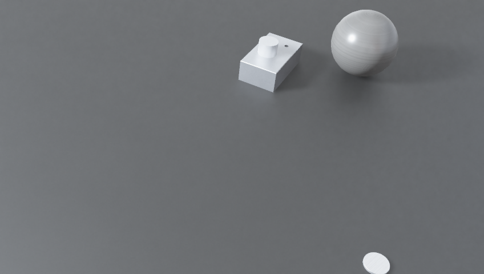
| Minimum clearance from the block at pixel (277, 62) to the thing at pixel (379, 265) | 20 centimeters |
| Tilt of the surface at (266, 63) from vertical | 90° |
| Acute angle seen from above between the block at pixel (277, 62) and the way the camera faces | 23° |
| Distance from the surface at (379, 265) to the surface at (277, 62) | 23 centimeters |
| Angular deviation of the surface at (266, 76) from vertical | 0° |
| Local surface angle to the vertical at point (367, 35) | 41° |
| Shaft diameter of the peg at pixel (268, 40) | 2 centimeters |
